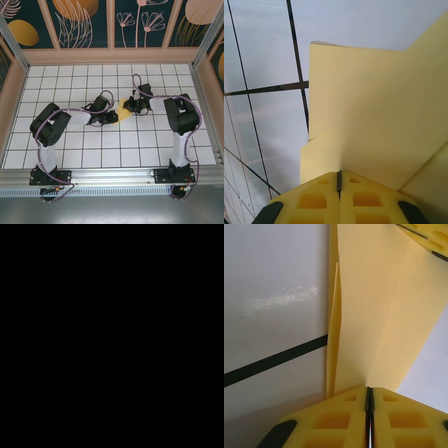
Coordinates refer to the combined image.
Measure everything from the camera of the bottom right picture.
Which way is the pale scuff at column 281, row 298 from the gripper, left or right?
left
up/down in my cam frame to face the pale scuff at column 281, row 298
up
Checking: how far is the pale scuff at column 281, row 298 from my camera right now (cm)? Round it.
7
